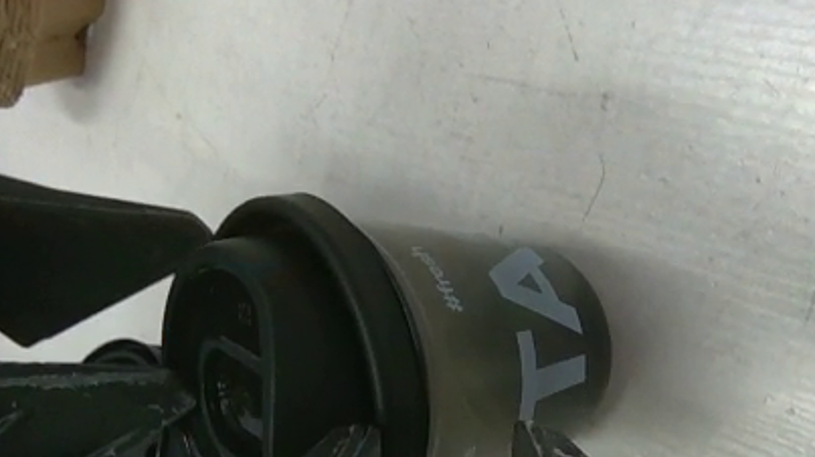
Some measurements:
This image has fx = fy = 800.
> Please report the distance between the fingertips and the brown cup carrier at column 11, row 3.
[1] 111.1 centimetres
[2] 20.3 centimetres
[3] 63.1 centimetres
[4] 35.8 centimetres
4
